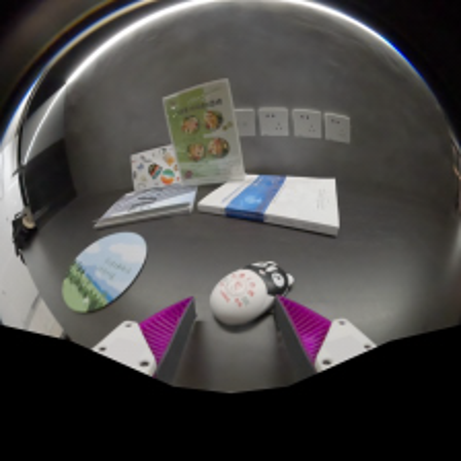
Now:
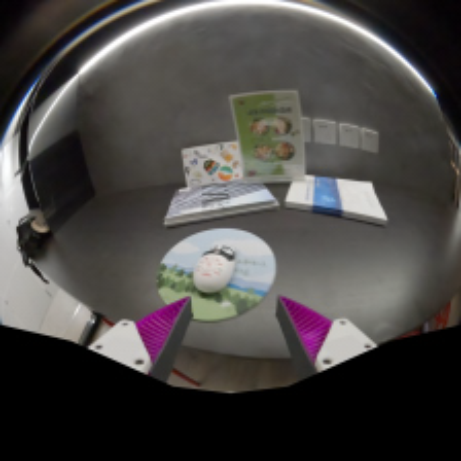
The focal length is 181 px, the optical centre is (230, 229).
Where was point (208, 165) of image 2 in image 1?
[152, 169]
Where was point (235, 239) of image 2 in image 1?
[128, 243]
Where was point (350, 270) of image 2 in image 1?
hidden
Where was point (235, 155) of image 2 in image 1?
[175, 157]
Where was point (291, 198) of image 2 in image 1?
[206, 200]
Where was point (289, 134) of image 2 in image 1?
[220, 129]
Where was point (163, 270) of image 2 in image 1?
[74, 264]
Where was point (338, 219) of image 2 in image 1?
[259, 224]
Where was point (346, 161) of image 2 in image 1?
[305, 155]
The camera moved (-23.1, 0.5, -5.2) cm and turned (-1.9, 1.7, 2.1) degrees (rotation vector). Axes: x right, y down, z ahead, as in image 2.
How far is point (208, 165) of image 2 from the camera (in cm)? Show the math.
Same point in image 1: (152, 169)
Lens distortion: too large to triangulate
Estimated depth: about 62.7 cm
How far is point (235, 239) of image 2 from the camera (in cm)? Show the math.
Same point in image 1: (128, 243)
Lens distortion: too large to triangulate
Estimated depth: about 37.7 cm
